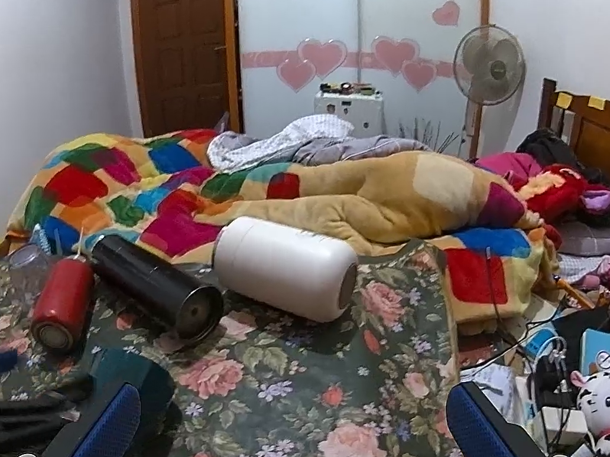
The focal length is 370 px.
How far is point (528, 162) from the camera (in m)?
1.075
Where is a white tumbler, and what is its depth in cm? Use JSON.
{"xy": [286, 268], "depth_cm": 34.0}
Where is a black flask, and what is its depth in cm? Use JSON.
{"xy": [159, 286], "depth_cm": 33.8}
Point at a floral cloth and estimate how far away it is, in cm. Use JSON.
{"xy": [301, 413], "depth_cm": 29.1}
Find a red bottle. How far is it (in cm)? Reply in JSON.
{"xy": [62, 305], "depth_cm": 33.1}
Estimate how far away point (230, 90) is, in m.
1.936
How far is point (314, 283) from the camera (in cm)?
33.0
